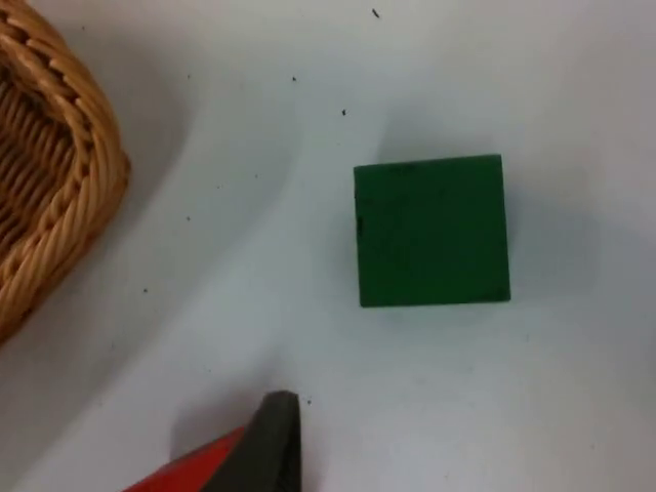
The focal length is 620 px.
Query: What gripper opening do I need for the green cube? I need it in cm. Tell me briefly.
Result: Maybe 4.9 centimeters.
